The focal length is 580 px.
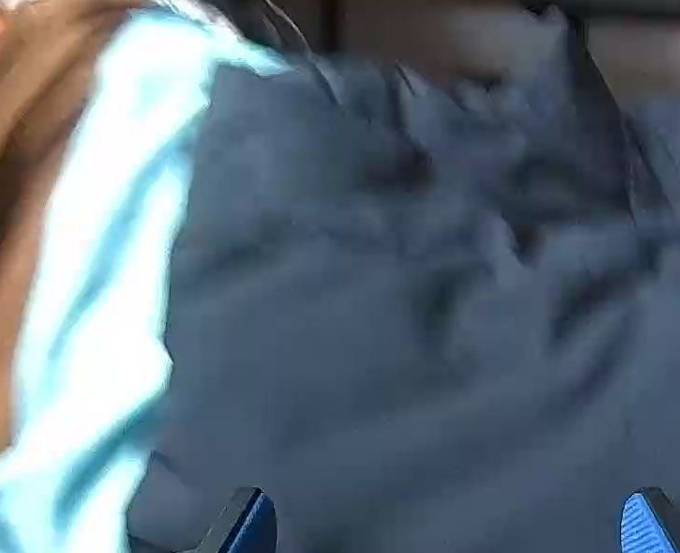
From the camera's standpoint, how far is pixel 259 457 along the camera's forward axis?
0.519 feet

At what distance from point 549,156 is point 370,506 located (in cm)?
23.1

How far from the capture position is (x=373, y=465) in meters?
0.150

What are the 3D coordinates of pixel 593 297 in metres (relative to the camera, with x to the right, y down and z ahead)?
(0.085, 0.006, 0.181)

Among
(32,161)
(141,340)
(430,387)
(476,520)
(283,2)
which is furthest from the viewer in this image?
(283,2)

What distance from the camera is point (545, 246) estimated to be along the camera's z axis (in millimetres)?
204

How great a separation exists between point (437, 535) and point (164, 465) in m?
0.092

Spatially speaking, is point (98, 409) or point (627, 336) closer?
point (627, 336)

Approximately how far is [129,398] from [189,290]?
6.4cm

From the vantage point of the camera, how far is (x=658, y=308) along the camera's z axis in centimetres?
17.0

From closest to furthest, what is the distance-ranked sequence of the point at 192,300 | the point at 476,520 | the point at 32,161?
1. the point at 476,520
2. the point at 192,300
3. the point at 32,161

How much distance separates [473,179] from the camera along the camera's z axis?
26.2 cm

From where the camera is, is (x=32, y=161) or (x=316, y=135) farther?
(x=32, y=161)

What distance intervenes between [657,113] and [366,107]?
23.5 centimetres

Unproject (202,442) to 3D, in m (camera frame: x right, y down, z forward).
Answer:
(-0.043, 0.049, 0.167)

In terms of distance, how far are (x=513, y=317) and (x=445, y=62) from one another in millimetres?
1649

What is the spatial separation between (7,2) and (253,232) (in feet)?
1.881

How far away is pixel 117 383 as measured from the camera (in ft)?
0.782

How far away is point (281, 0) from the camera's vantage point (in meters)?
1.634

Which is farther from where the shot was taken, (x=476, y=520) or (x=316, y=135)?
(x=316, y=135)

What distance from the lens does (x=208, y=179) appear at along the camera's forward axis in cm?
24.4

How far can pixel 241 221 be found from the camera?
0.728 ft

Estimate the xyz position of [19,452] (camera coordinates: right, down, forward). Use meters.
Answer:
(-0.150, 0.073, 0.225)
